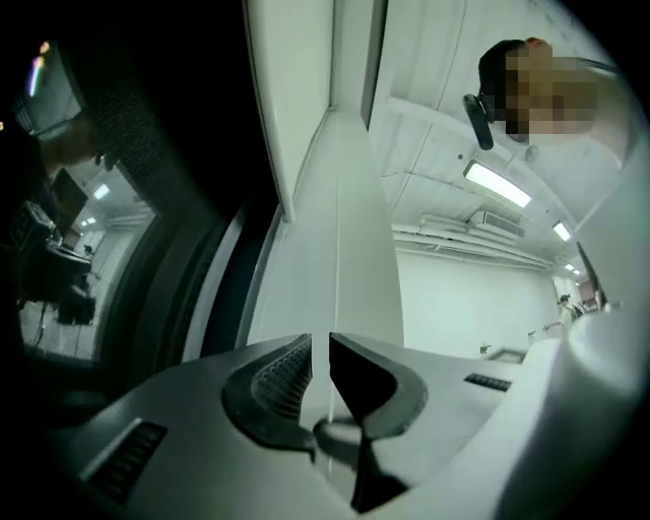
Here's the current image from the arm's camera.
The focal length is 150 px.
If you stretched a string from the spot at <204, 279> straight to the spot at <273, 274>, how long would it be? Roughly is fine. 12 cm
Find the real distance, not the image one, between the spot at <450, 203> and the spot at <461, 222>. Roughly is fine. 56 cm
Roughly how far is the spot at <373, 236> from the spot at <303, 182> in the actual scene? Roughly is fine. 24 cm
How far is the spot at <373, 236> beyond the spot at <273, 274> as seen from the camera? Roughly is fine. 4 cm
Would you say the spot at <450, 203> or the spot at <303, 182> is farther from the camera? the spot at <450, 203>
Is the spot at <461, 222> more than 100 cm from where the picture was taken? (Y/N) Y
